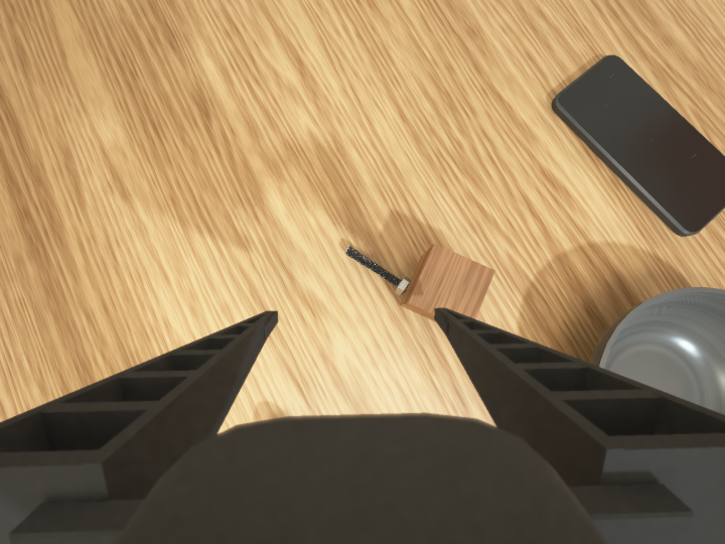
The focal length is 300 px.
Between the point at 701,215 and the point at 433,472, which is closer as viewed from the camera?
the point at 433,472

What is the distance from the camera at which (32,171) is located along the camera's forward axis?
0.767 feet

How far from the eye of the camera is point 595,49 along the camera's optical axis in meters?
0.255

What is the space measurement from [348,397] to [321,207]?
0.142 meters

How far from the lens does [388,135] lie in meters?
0.241

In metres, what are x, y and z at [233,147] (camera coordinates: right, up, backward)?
(-0.103, 0.099, -0.238)

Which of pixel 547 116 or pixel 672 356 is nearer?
pixel 672 356

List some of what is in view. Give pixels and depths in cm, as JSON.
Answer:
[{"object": "bolt", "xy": [379, 270], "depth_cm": 21.6}, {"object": "cube", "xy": [447, 284], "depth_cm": 18.2}, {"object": "phone", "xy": [645, 144], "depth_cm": 23.3}]

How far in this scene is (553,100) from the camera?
244mm

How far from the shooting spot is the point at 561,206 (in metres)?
0.234

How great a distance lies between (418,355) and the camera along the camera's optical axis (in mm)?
216

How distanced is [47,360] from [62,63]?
0.787ft

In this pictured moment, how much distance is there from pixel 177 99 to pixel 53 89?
10.2 centimetres

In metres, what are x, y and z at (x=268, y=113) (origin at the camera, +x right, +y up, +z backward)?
(-0.077, 0.129, -0.243)

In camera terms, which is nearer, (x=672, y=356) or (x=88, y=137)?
(x=672, y=356)

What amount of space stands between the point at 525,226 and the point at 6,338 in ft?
1.284

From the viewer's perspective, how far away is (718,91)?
25.0 centimetres

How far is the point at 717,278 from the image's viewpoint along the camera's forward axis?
0.226 metres
